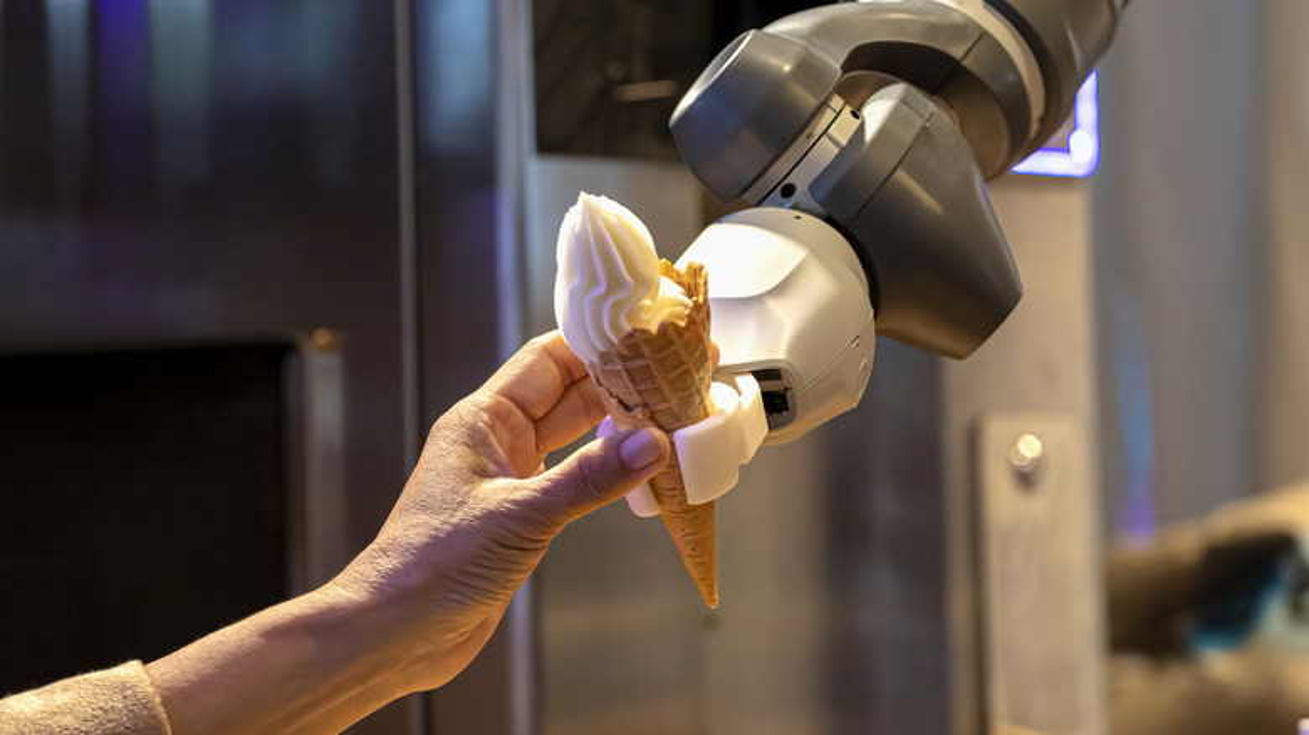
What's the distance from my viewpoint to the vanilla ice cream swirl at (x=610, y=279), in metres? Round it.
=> About 0.77 m
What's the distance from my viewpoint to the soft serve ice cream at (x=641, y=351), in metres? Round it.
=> About 0.77 m
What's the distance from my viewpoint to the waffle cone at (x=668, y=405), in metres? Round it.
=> About 0.79 m
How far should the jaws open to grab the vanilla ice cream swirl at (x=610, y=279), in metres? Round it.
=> About 0.04 m
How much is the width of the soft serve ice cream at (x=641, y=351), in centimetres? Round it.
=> About 5 cm
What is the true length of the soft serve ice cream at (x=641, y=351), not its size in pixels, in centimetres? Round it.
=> About 18 cm
